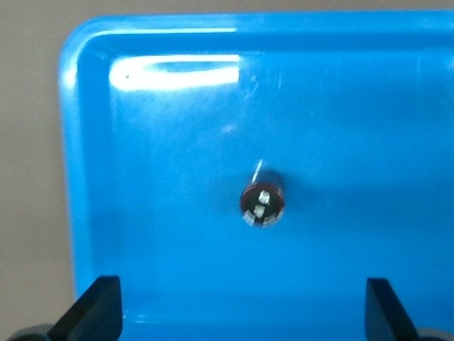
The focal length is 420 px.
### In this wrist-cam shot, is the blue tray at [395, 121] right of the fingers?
yes

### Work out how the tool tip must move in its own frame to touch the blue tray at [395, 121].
right 104 millimeters, then up 64 millimeters, then forward 158 millimeters

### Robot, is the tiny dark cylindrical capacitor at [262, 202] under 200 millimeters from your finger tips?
yes

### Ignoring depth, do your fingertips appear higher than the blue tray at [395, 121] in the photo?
no

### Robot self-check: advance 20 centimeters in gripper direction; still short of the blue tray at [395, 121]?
no

